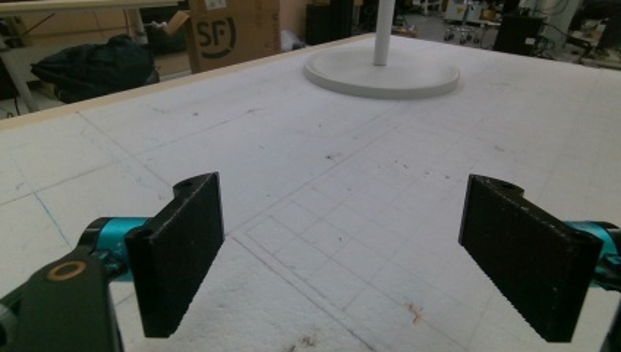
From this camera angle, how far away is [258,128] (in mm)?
292

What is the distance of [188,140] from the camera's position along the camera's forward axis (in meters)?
0.271

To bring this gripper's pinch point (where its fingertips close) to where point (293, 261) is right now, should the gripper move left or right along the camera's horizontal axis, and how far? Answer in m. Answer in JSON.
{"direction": "left", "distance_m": 0.019}

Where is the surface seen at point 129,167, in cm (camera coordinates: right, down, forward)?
(-13.2, -0.5, 23.2)

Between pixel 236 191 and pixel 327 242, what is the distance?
0.074 m

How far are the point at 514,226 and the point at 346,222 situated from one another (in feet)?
0.377

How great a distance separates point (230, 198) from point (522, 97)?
36.6cm

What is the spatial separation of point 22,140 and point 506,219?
34.8 cm

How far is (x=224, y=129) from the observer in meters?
0.289

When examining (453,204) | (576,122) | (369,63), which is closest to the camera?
(453,204)

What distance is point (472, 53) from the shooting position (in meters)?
0.572

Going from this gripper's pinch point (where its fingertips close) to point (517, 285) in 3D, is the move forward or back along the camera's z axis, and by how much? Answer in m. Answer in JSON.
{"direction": "back", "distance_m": 0.036}

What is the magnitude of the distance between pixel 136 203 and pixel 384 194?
159 millimetres

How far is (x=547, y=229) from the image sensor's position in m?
0.068

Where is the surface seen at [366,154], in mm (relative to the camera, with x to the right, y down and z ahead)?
(47, -16, 256)

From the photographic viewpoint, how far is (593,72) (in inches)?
18.91

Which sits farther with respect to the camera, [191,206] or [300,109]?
[300,109]

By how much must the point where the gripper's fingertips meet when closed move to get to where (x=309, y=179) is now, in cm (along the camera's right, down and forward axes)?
(-1.0, -0.3, 11.1)

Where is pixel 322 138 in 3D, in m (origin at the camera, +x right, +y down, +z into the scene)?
(0.012, -0.032, 0.278)

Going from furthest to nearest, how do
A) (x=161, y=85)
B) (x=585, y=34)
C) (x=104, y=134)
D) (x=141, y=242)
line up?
(x=585, y=34)
(x=161, y=85)
(x=104, y=134)
(x=141, y=242)

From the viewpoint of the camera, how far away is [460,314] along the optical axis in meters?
0.138

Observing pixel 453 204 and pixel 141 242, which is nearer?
pixel 141 242

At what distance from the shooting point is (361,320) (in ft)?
0.441

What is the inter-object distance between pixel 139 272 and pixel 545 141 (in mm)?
332

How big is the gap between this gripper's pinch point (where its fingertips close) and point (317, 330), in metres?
0.060

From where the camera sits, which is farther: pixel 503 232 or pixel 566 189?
pixel 566 189

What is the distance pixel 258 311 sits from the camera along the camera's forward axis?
0.448 feet
